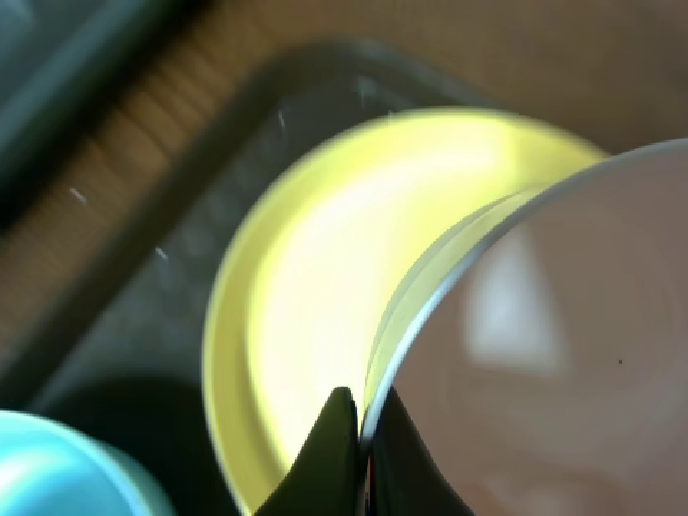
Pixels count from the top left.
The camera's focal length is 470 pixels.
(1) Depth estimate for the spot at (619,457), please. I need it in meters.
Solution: It's 0.117 meters away.
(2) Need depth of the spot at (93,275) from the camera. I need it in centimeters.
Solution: Around 19.1 centimeters.
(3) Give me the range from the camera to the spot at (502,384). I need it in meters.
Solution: About 0.117 meters.
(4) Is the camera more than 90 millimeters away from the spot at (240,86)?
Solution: yes
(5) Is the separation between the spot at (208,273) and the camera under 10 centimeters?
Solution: no
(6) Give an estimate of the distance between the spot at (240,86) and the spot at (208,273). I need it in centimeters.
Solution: Looks like 9.2 centimeters.
